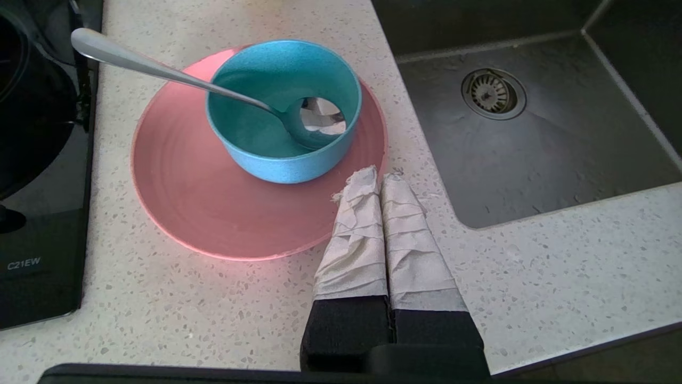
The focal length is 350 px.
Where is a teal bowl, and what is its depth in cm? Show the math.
Location: (280, 71)
Edge pixels: (263, 179), (300, 40)
Size in pixels = sqrt((300 - 263)^2 + (179 - 40)^2) = 144 px
Actual size: about 12.0 cm
Distance from the camera = focal length * actual size / size in pixels = 350 * 12.0 / 144 = 29.2 cm
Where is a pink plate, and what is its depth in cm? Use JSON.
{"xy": [240, 217], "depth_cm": 26.4}
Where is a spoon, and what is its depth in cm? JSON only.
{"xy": [313, 120], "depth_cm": 27.4}
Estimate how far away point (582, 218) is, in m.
0.292
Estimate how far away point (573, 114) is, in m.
0.615
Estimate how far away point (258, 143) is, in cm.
28.6
